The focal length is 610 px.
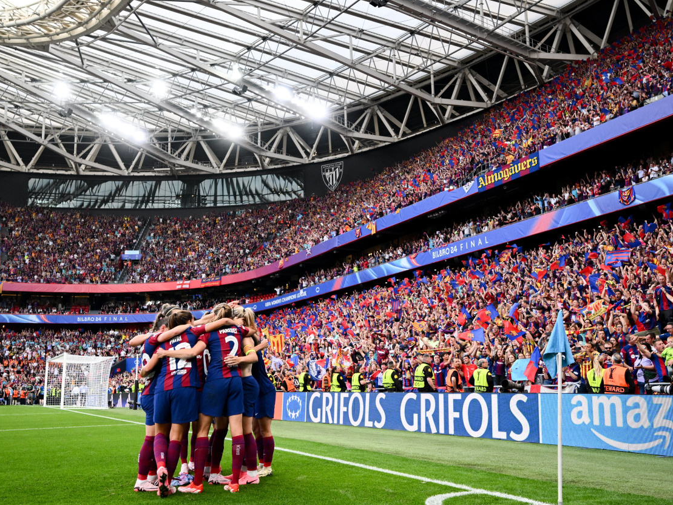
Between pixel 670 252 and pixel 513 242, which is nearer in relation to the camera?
pixel 670 252

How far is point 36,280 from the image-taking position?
49088mm

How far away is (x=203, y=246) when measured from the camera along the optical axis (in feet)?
166

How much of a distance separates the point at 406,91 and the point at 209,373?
91.6 feet

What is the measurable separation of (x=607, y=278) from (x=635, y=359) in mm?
5112

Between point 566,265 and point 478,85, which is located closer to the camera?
point 566,265

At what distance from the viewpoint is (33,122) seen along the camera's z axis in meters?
43.2

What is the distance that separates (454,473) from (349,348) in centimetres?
1563

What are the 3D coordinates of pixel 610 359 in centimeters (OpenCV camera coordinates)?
(545, 211, 1229)

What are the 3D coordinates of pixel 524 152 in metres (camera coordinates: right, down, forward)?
(8.33, -4.46, 27.22)

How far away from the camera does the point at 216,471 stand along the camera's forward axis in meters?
7.03

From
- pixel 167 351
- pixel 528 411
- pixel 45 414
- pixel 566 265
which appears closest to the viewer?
pixel 167 351

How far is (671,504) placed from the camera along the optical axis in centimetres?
578

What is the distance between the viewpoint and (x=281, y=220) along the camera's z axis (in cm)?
4786

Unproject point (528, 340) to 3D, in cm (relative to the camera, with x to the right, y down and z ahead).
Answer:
(510, 233, 1642)

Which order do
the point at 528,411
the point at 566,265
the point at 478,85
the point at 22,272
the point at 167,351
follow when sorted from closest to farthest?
the point at 167,351, the point at 528,411, the point at 566,265, the point at 478,85, the point at 22,272

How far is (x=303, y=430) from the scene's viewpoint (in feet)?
51.4

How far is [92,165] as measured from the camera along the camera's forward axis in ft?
145

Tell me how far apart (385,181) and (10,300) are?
33314 millimetres

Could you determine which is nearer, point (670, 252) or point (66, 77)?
point (670, 252)

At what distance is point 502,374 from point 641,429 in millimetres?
5138

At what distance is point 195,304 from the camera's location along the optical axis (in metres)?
50.6

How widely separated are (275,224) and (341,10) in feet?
79.9
